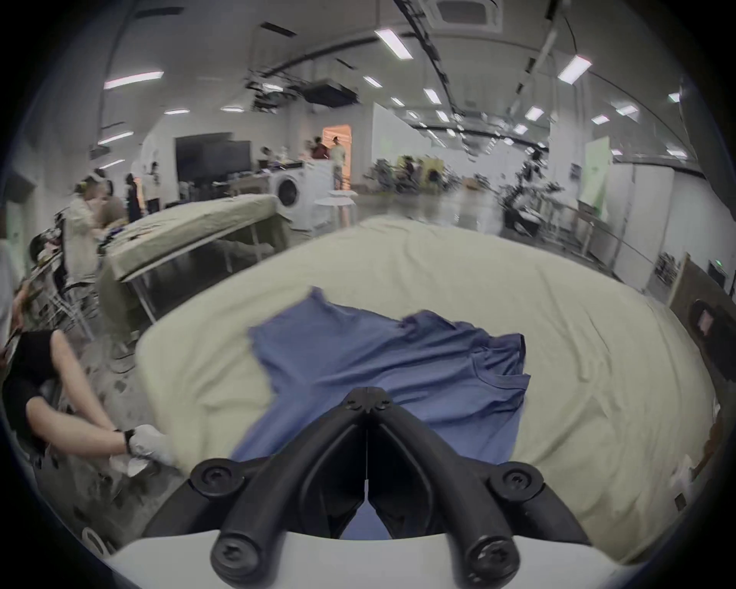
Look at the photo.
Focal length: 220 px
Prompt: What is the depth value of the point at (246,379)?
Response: I'd estimate 0.24 meters.

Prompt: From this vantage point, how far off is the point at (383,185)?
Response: I'd estimate 5.97 meters.

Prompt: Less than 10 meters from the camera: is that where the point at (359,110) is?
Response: Yes.

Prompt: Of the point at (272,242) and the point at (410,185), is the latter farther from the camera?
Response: Yes.

